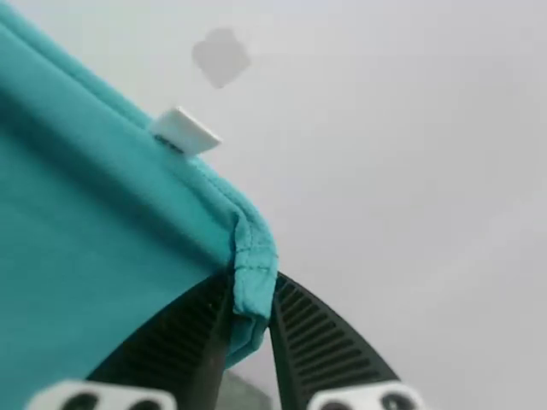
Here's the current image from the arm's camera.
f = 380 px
| depth at the spot at (126,349) | 0.086 m. |
| depth at the spot at (171,345) | 0.090 m. |
| d(the spot at (126,349), the spot at (171,345)) | 0.010 m. |
